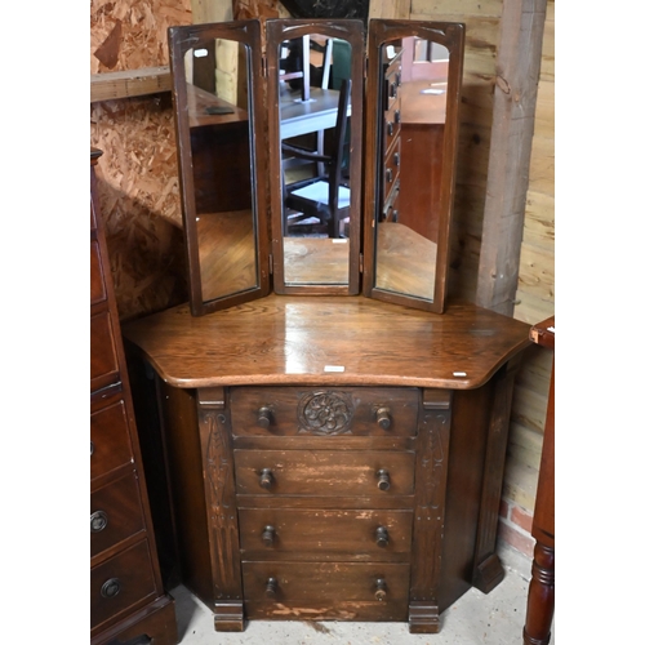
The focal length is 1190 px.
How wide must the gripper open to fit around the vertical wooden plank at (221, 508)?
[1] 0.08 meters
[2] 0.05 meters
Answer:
[1] 0.08 meters
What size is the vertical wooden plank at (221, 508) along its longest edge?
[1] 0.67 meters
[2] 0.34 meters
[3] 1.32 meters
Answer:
[1] 0.67 meters
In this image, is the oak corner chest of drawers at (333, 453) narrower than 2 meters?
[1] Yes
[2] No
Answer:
[1] Yes
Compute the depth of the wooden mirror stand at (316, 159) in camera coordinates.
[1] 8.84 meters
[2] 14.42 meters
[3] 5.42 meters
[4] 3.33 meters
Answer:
[4] 3.33 meters
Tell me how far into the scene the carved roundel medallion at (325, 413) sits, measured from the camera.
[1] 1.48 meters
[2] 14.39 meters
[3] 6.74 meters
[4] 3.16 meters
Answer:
[4] 3.16 meters
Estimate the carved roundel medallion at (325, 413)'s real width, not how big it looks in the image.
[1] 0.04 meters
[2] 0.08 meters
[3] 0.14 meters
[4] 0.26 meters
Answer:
[3] 0.14 meters
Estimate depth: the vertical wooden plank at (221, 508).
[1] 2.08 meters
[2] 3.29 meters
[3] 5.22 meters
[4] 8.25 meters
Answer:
[2] 3.29 meters
